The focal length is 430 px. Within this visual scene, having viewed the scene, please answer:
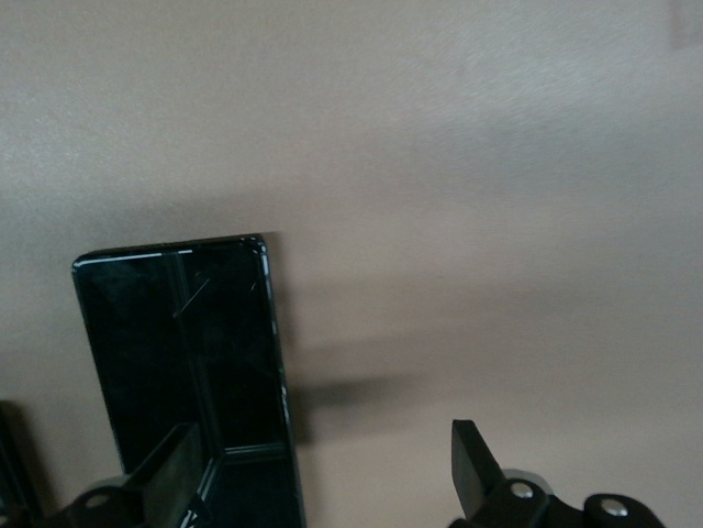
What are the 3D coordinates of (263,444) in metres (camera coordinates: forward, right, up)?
(0.178, -0.039, -0.074)

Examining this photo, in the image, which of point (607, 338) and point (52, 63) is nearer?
point (52, 63)

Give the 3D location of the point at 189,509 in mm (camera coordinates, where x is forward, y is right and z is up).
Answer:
(182, -71, -104)

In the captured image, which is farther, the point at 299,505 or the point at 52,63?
the point at 299,505

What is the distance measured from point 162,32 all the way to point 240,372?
127 millimetres

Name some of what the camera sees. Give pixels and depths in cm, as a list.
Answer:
- black slab phone (191, 362): 16.6 cm

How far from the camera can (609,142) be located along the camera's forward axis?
173 millimetres

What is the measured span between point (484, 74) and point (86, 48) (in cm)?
14.3

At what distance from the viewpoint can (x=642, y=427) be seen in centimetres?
21.1

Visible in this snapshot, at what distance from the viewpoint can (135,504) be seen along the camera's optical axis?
4.29 inches

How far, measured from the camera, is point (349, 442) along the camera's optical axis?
197 mm

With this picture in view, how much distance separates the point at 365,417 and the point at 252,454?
0.05 metres

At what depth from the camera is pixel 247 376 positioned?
0.17 meters

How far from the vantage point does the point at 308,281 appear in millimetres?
176

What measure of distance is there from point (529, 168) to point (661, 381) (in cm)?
12.8

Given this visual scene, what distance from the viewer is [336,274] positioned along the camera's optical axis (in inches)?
6.94

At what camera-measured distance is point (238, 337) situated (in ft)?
0.55

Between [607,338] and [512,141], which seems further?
[607,338]
